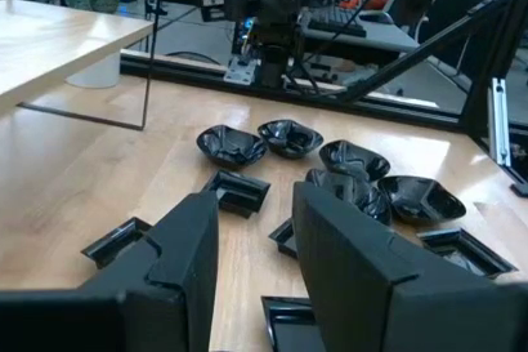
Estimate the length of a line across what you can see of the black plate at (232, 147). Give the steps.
Real span ≈ 7.9 cm
Edges: (199, 137), (260, 158)
Span in pixels = √((260 − 199)² + (158 − 137)²) = 65 px
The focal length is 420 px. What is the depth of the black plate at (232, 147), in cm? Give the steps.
Distance = focal length × real span / span in pixels = 420 × 7.9 / 65 = 51.0 cm
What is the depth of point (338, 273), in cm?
7.6
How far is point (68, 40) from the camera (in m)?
0.383
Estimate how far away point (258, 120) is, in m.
0.659
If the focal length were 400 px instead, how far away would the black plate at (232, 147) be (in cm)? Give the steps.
Distance = focal length × real span / span in pixels = 400 × 7.9 / 65 = 48.6 cm
